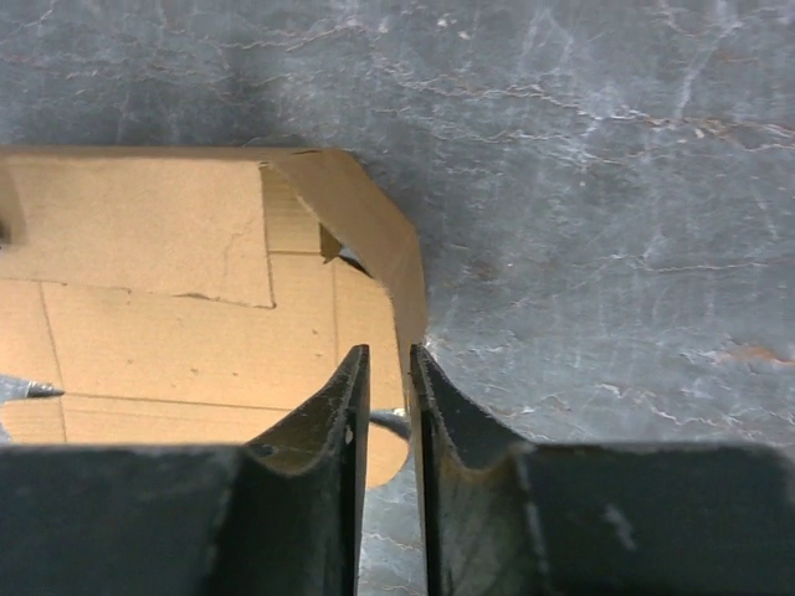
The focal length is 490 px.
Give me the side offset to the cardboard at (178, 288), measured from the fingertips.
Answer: Maybe 2.9 in left.
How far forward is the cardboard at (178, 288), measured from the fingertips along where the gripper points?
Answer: 1.2 in forward.
